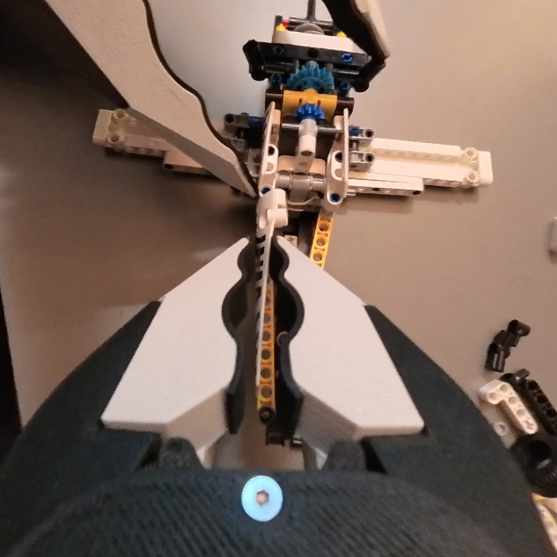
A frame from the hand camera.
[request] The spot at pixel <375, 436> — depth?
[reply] It's about 6.4 centimetres away.
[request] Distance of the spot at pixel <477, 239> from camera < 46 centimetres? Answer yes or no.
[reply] yes
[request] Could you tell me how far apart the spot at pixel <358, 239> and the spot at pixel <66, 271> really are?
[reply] Straight line: 17.4 centimetres.
